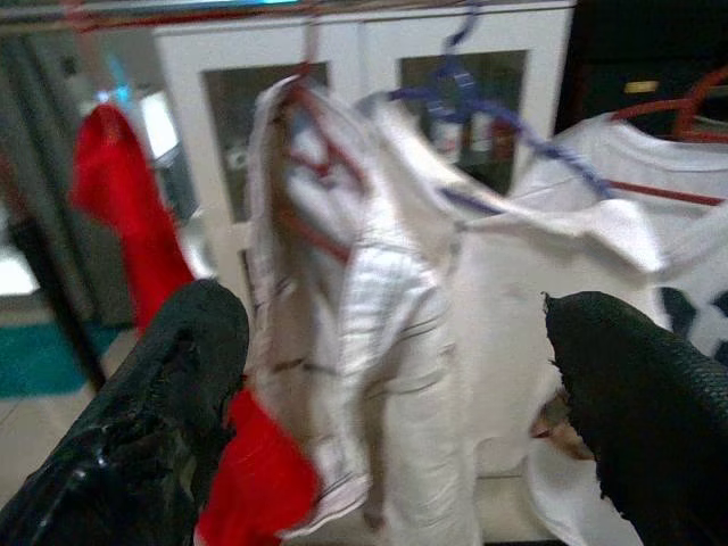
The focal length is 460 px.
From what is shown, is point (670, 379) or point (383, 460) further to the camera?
point (383, 460)

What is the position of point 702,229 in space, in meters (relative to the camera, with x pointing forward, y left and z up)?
(0.378, -0.276, 0.037)

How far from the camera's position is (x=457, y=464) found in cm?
36.4

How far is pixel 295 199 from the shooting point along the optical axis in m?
0.37

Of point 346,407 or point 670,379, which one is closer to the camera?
point 670,379

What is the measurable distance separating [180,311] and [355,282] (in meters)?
0.19

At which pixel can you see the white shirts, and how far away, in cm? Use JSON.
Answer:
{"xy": [364, 342], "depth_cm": 28.5}

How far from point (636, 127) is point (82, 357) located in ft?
1.93

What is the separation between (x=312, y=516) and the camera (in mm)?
326

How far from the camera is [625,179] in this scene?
404mm

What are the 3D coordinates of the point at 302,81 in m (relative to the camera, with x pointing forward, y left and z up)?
(0.335, 0.048, 0.141)

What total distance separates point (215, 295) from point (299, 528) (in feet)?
0.95

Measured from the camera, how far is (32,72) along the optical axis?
1001 millimetres

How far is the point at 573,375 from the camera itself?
0.302 ft

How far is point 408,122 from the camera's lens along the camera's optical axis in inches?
15.03

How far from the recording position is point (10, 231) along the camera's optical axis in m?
0.40

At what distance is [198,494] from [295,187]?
314 mm
